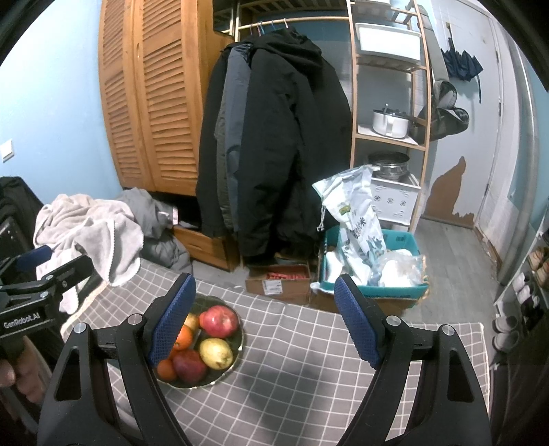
* **closest to lens, point (247, 105) or the bare cloth @ (292, 370):** The bare cloth @ (292, 370).
* **point (106, 245) to the bowl @ (240, 337) dist:** 50 centimeters.
* **the bare cloth @ (292, 370) to point (427, 139) dist:** 82 centimeters.
* **spatial distance point (123, 227) to point (165, 159):** 38 centimeters.
* **point (191, 263) distance from point (247, 105):** 90 centimeters.
